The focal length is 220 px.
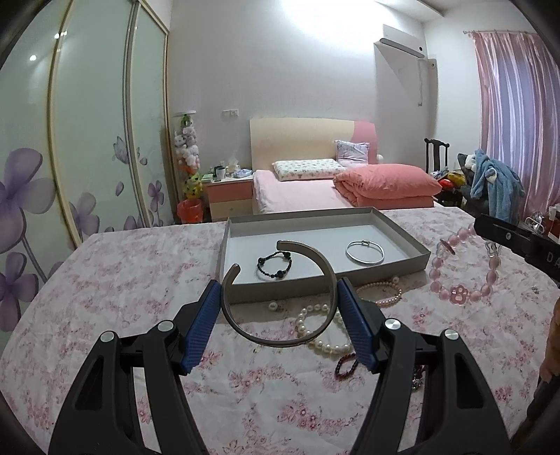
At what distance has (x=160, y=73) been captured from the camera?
4.878 feet

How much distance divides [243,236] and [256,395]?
0.30 meters

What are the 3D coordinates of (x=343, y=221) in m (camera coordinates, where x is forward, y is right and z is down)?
(0.455, 0.140, -0.014)

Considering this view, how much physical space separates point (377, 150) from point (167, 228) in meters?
2.61

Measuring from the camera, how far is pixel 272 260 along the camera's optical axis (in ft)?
1.14

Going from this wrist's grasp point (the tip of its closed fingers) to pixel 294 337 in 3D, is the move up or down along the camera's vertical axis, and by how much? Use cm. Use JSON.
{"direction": "down", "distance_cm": 8.5}

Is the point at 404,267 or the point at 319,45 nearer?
the point at 404,267

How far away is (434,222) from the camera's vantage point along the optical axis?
46.2cm

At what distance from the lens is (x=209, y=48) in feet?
5.24

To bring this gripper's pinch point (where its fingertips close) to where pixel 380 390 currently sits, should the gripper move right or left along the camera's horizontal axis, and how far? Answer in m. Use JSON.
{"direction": "right", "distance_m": 0.029}

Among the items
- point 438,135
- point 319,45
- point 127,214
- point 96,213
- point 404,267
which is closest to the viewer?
point 404,267

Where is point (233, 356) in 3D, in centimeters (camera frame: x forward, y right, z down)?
(19.0, -4.7, 13.3)

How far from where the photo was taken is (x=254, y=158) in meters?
2.14

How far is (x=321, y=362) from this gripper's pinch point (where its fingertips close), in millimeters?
121

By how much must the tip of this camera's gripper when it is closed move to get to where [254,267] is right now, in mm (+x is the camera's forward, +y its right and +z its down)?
(199, -38, 27)

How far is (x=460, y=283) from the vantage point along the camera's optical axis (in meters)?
0.25

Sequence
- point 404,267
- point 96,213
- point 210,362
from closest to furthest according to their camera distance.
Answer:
point 210,362
point 404,267
point 96,213

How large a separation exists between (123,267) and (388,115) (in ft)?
9.63

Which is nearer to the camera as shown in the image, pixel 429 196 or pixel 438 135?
pixel 429 196

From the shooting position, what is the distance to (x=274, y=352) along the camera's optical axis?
19.7cm

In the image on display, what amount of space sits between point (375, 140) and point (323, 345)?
2603 millimetres

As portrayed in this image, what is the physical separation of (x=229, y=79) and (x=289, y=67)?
65.5cm

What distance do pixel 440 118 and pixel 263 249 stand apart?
3.31 metres

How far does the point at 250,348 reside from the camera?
20.1 centimetres

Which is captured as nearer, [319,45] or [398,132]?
[319,45]

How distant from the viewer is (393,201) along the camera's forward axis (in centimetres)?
125.3

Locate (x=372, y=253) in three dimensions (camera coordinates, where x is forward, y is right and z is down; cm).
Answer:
(35.2, 16.3, 4.6)
